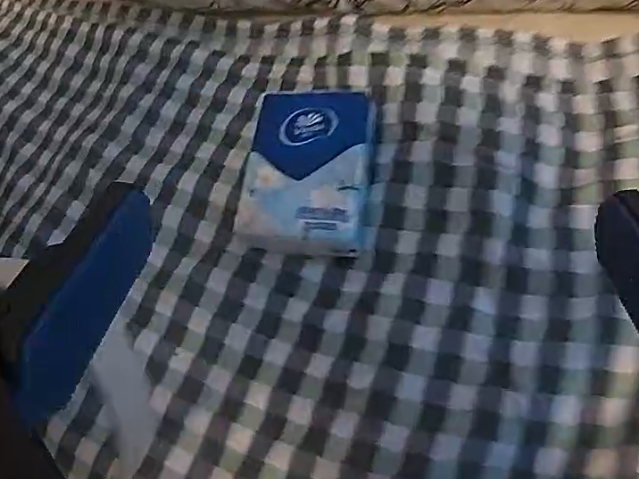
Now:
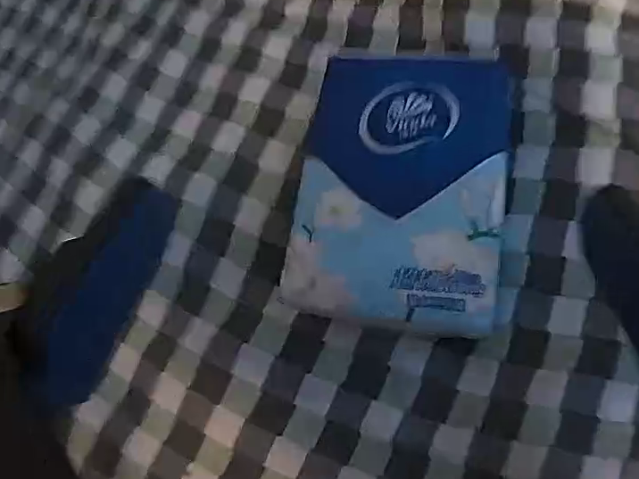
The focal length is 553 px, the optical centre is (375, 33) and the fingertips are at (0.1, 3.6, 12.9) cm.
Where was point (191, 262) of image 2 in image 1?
[182, 224]
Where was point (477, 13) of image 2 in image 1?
[357, 66]
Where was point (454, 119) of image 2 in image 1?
[334, 125]
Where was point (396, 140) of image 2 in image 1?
[300, 138]
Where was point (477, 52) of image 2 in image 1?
[355, 88]
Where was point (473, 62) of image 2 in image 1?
[348, 93]
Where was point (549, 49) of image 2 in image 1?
[399, 85]
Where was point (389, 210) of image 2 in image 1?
[295, 176]
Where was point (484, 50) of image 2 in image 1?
[359, 87]
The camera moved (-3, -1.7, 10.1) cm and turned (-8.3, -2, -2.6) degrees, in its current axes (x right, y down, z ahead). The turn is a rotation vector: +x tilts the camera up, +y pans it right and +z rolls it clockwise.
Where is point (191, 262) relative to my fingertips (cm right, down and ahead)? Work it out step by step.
Match in image 1: (182, 224)
Lens distortion: large, but it has little effect on this depth
Without the rotation = (182, 224) rotated by (8.3, 2, 2.6) degrees = (204, 128)
Shift in y = 128 - 262 = -134 px
Pixels from centre = 128 - 33 = 95 px
Depth = (focal length · move down - pixels from centre · move ahead) / shift = (553 · (-1.7) - 95 · 10.1) / (-134) = (-940.1 - 959.5) / (-134) = -1899.6 / (-134) = 14.2 cm
Right of the camera ≈ -5.3 cm
Down from the camera ≈ 6.6 cm
From the fingertips = (right, down, depth) - fingertips = (-5.3, 6.6, 14.2) - (0.1, 3.6, 12.9) = (-5.4, 3.0, 1.3) cm
Between the fingers? no
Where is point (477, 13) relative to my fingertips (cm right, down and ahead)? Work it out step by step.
Match in image 1: (357, 66)
Lens distortion: small
Without the rotation = (357, 66) rotated by (8.3, 2, 2.6) degrees = (377, -15)
Shift in x = 377 - 477 = -100 px
Pixels from centre = 377 - 375 = 2 px
Depth = (focal length · move right - pixels from centre · move ahead) / shift = (553 · (-3) - 2 · 10.1) / (-100) = (-1659 - 20.2) / (-100) = -1679.2 / (-100) = 16.8 cm
Right of the camera = (x - centre x) · depth / focal length = (477 - 375) · 16.8 / 553 = 3.1 cm
Down from the camera = (y - centre y) · depth / focal length = (13 - 33) · 16.8 / 553 = -0.6 cm
From the fingertips = (right, down, depth) - fingertips = (3.1, -0.6, 16.8) - (0.1, 3.6, 12.9) = (3.0, -4.2, 3.9) cm
Between the fingers? no
